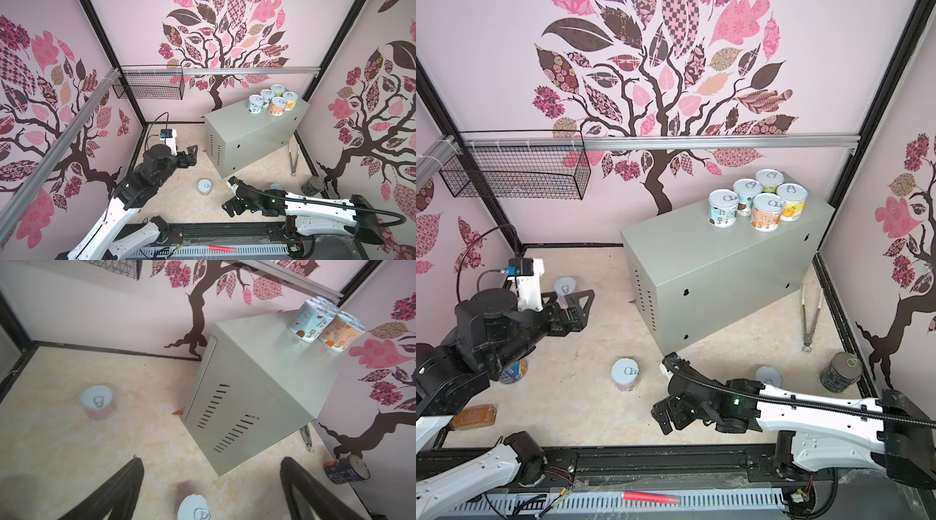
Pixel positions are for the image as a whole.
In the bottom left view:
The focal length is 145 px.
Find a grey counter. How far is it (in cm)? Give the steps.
Position in the image: (259, 367)
Edges: (222, 321), (289, 434)
Apparent size = sqrt((289 - 222)^2 + (434 - 321)^2) = 131 px
Actual size ≈ 20.9 cm
Depth = focal length * actual size / apparent size = 145 * 20.9 / 131 = 23.1 cm
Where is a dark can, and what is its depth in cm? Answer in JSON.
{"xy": [347, 469], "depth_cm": 51.0}
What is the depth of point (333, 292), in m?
0.636
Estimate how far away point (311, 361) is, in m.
0.298
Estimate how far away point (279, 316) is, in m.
0.407
